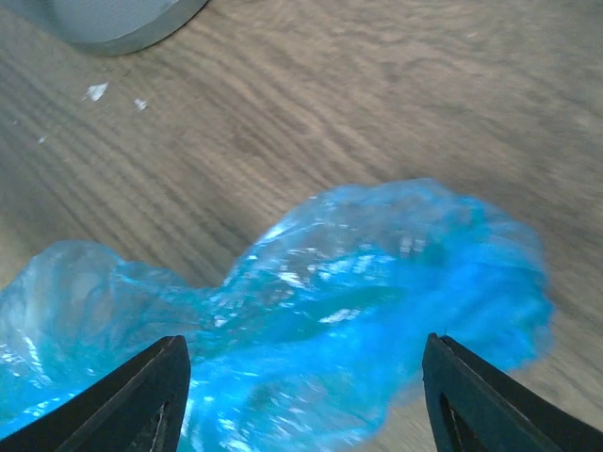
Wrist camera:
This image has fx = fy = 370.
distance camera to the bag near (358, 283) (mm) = 146
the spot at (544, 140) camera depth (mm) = 184
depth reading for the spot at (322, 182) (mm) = 213
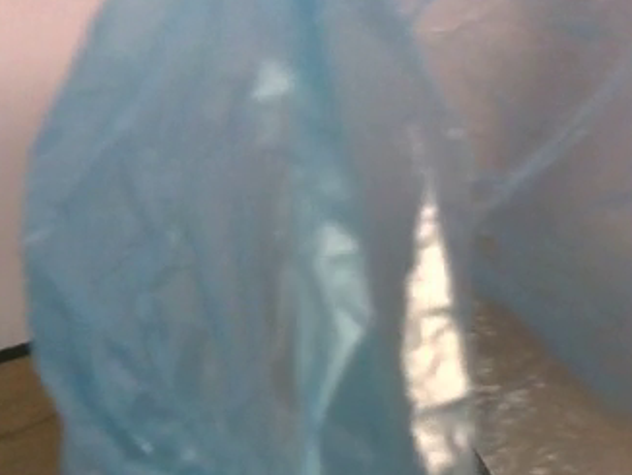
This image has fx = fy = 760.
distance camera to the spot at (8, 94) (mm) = 676
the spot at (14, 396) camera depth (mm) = 766
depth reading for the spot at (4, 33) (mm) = 646
